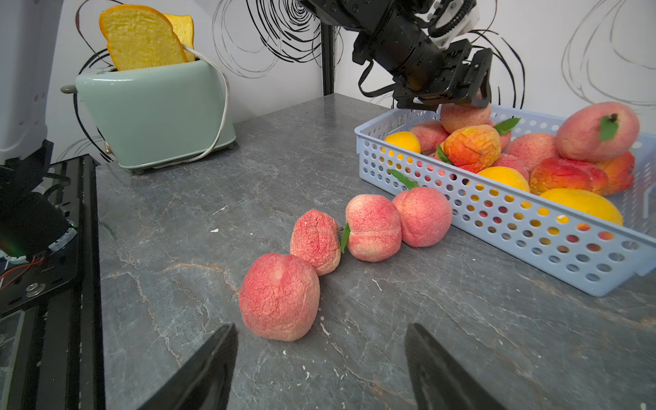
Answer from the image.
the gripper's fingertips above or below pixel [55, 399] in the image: Above.
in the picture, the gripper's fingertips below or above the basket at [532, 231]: Below.
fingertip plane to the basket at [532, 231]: 6 inches.
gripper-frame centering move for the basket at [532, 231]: Right 9 inches, then down 2 inches.
